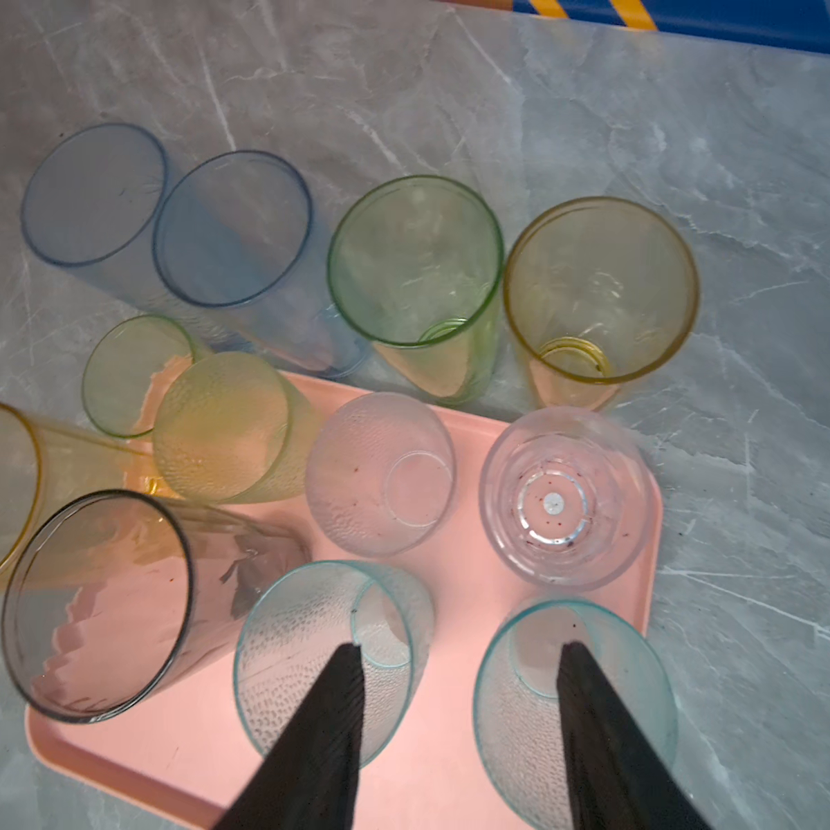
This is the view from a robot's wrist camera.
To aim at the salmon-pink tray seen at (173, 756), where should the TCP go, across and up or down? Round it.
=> Move 19 centimeters to the left and 24 centimeters down.
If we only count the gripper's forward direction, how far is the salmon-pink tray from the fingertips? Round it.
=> I'd say 11 centimeters.
